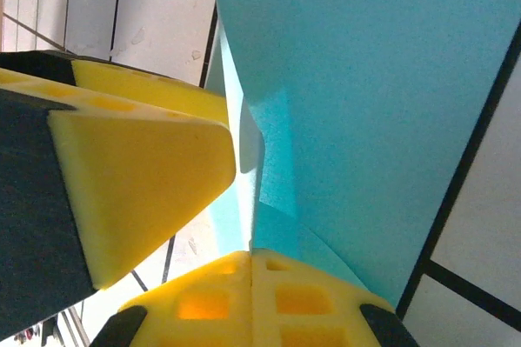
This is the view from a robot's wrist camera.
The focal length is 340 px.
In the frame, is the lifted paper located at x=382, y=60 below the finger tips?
No.
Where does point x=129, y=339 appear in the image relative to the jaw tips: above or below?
In the image, point x=129, y=339 is below the jaw tips.
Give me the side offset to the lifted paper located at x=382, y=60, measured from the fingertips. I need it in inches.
Lining my fingers up with the lifted paper located at x=382, y=60 takes a sideways move of 1.3 in right.
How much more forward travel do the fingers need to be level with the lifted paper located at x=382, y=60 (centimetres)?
Moving straight along its axis, the tool tip reaches the level of the lifted paper located at x=382, y=60 after 2.0 cm.
